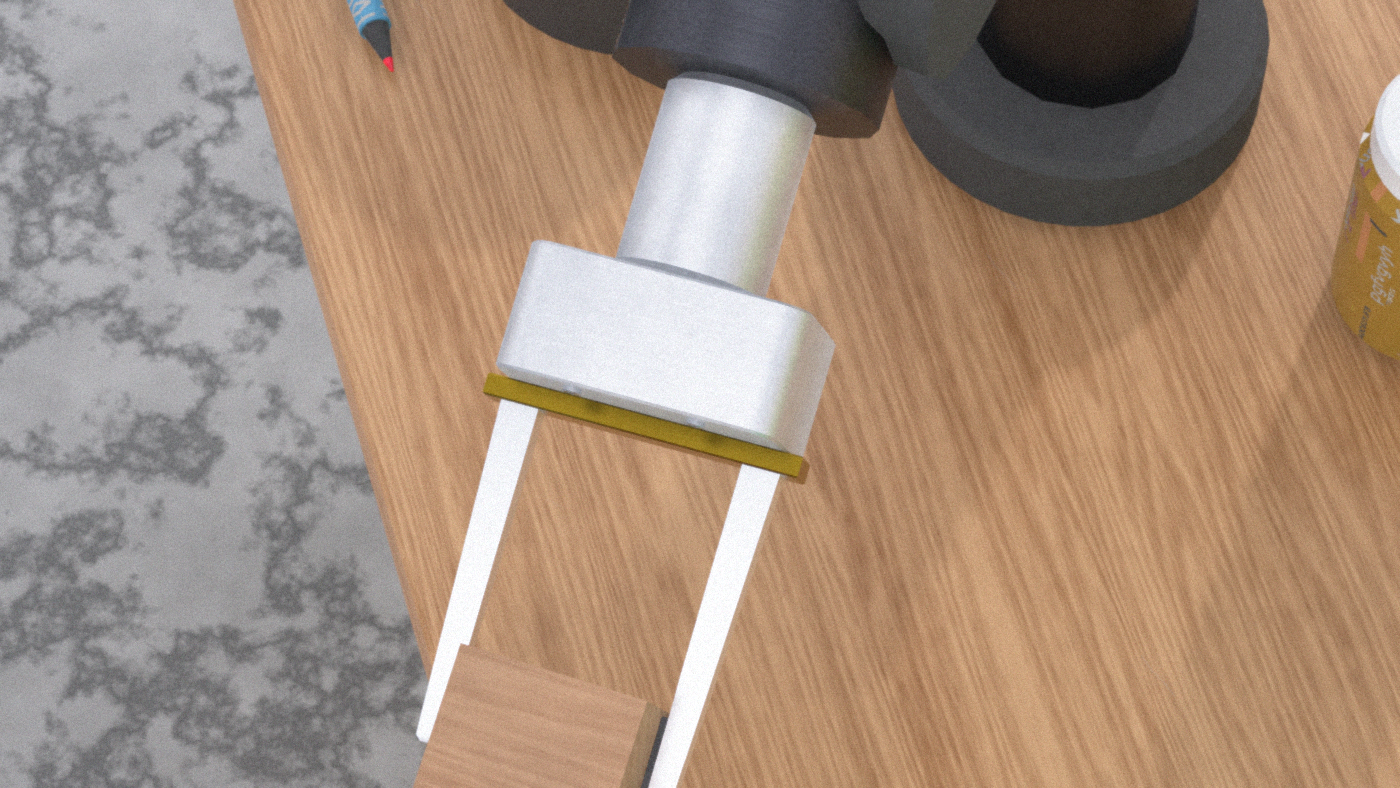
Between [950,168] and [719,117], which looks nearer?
[719,117]

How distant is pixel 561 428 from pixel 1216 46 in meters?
0.257

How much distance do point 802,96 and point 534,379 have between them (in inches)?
4.01

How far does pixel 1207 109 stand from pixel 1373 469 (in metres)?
0.133

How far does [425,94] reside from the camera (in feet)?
5.043

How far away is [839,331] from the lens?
1487 mm

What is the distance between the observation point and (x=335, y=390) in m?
2.242

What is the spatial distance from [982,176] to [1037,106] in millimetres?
30

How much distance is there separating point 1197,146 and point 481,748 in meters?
0.439

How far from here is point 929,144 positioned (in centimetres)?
151.2

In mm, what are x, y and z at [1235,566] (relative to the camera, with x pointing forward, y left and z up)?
(1440, -171, -55)

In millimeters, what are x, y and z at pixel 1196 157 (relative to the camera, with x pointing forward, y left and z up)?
(1492, -164, 78)

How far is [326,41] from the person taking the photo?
154.9cm

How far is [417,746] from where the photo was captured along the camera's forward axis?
2135 millimetres

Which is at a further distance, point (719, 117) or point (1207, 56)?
point (1207, 56)

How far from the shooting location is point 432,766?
3.780ft

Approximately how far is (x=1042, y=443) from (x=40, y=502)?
33.83 inches

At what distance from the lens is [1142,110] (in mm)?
1494

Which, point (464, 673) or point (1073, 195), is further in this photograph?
point (1073, 195)

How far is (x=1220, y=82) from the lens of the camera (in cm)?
150.1

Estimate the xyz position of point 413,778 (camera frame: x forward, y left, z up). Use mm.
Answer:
(2125, 135, -181)
